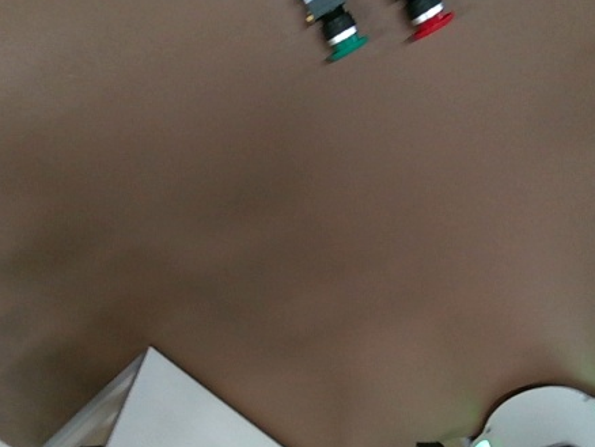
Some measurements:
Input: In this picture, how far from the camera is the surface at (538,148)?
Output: 532 millimeters
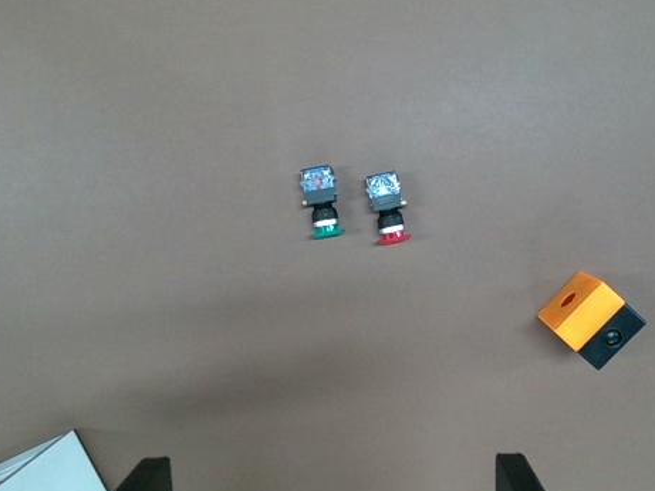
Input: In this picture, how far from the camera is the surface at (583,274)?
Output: 597 millimeters
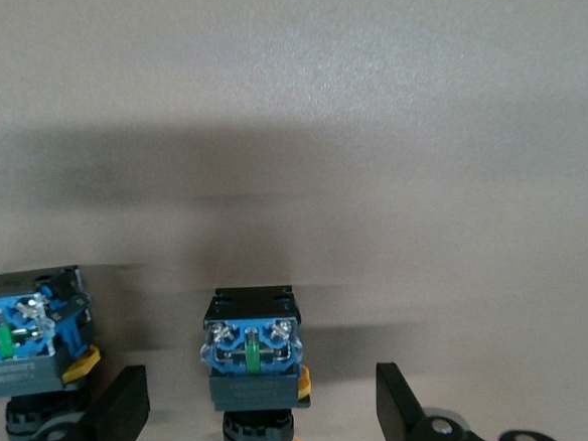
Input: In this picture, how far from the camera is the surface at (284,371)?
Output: 144 millimeters
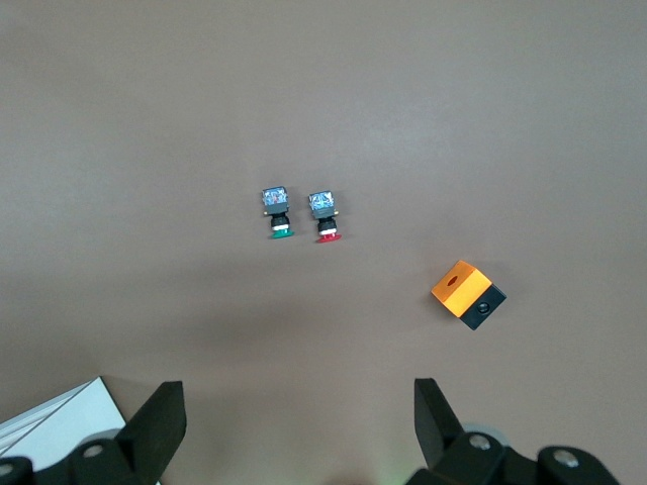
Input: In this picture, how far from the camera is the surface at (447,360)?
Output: 669 millimeters
